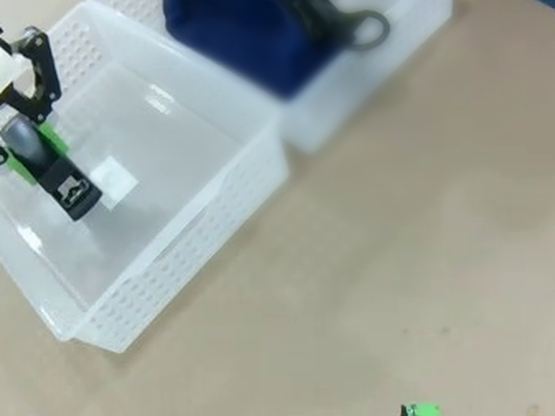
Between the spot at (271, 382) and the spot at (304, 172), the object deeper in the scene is the spot at (304, 172).
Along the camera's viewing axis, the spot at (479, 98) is 46 centimeters out.
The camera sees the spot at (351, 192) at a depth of 46 centimeters.
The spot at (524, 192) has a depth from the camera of 41 centimeters.
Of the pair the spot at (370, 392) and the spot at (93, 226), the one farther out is the spot at (93, 226).
